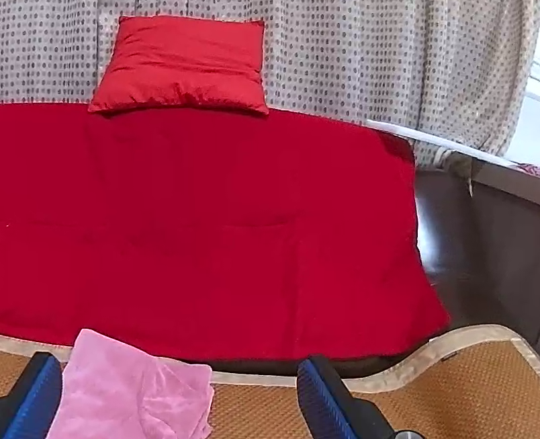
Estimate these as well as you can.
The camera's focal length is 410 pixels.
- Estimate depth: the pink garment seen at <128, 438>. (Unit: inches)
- 16 inches
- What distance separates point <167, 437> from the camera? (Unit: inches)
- 17 inches
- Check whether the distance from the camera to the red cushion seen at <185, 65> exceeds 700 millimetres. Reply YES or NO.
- YES
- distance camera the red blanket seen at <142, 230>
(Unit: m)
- 0.81 metres
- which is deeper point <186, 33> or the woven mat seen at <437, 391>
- point <186, 33>
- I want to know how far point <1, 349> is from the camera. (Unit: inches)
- 24 inches
